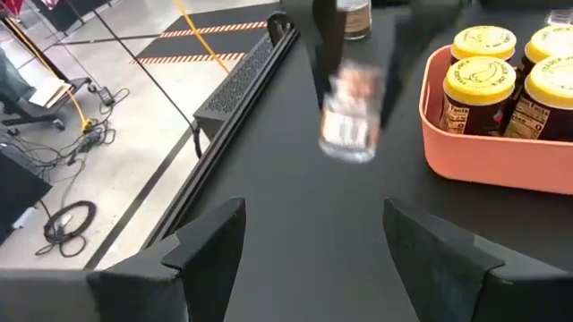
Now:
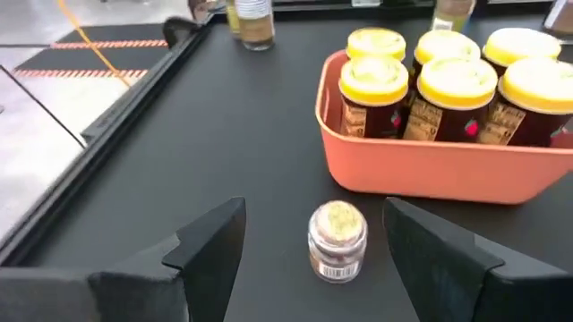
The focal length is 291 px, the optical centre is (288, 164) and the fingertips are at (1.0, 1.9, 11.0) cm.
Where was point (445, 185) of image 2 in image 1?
[546, 179]
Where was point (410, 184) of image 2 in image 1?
[507, 176]
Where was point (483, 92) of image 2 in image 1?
out of view
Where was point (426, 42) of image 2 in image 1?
[539, 40]
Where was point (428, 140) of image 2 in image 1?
[530, 137]
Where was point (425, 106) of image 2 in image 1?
[532, 105]
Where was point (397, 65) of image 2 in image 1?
[505, 66]
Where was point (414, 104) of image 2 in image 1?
[520, 101]
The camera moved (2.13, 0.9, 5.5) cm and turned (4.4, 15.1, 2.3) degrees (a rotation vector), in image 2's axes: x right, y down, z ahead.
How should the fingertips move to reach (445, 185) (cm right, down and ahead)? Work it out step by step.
In image 1: (546, 179)
Lens distortion: small, but the point shifts too little to triangulate reliably
Depth ≈ 23.5 cm
Right of the camera = (x - centre x) × depth / focal length = (445 - 288) × 23.5 / 291 = 12.7 cm
Down from the camera = (y - centre y) × depth / focal length = (185 - 164) × 23.5 / 291 = 1.7 cm
Offset = (right, down, depth) - fingertips = (12.7, 1.7, 23.5) - (1.0, 1.9, 11.0) = (11.7, -0.2, 12.5) cm
Between the fingers? no
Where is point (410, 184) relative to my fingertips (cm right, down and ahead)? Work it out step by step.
In image 1: (507, 176)
Lens distortion: small
With the camera's turn undone = (507, 176) rotated by (-4.4, -15.1, -2.3) degrees = (406, 189)
Shift in y = 189 - 184 = 5 px, too small to triangulate
Depth ≈ 24.2 cm
Right of the camera = (x - centre x) × depth / focal length = (410 - 288) × 24.2 / 291 = 10.1 cm
Down from the camera = (y - centre y) × depth / focal length = (184 - 164) × 24.2 / 291 = 1.7 cm
Offset = (right, down, depth) - fingertips = (10.1, 1.7, 24.2) - (1.0, 1.9, 11.0) = (9.1, -0.2, 13.2) cm
Between the fingers? no
